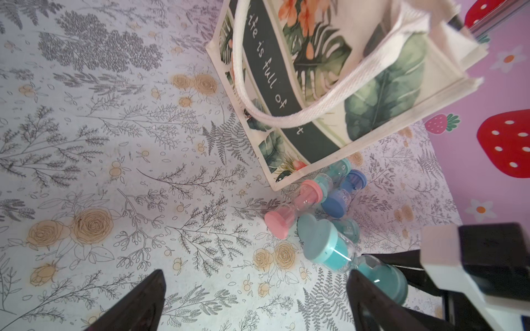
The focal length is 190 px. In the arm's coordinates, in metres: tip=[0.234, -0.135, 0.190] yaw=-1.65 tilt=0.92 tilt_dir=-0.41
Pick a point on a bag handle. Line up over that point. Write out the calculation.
Bag handle: at (411, 21)
Where the gripper would land: (206, 261)
Gap right in the image ≈ 0.083 m
Gap up in the image ≈ 0.142 m
Image right, in the arm's axes = (cos(yaw), sin(yaw)) = (cos(-1.65), sin(-1.65)) = (-0.079, -0.997)
Image up, in the arm's axes = (-sin(yaw), cos(yaw)) = (0.997, -0.079)
Move = gap right × image right + gap up × image up = 0.083 × (-0.079, -0.997) + 0.142 × (0.997, -0.079) = (0.135, -0.094) m
Goal = tip + move = (0.234, -0.135) + (0.135, -0.094) = (0.369, -0.229) m
Distance to move = √(0.135² + (-0.094)²) = 0.165 m
Lined up before the move (within 0.02 m)? 0.165 ≥ 0.02, so no
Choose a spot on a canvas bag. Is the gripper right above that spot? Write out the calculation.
Canvas bag: at (334, 71)
Where the gripper would land: (206, 261)
Gap right in the image ≈ 0.078 m
Gap up in the image ≈ 0.162 m
Image right, in the arm's axes = (cos(yaw), sin(yaw)) = (cos(-1.65), sin(-1.65)) = (-0.079, -0.997)
Image up, in the arm's axes = (-sin(yaw), cos(yaw)) = (0.997, -0.079)
Move = gap right × image right + gap up × image up = 0.078 × (-0.079, -0.997) + 0.162 × (0.997, -0.079) = (0.155, -0.091) m
Goal = tip + move = (0.234, -0.135) + (0.155, -0.091) = (0.389, -0.226) m
Distance to move = √(0.155² + (-0.091)²) = 0.180 m
Lined up (within 0.02 m)? 0.180 ≥ 0.02, so no
